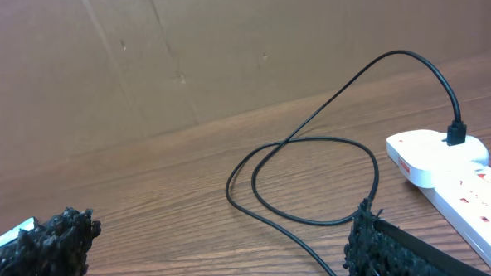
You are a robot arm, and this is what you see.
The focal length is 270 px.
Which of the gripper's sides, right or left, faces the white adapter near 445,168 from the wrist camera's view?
right
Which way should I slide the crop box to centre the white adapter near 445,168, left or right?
right
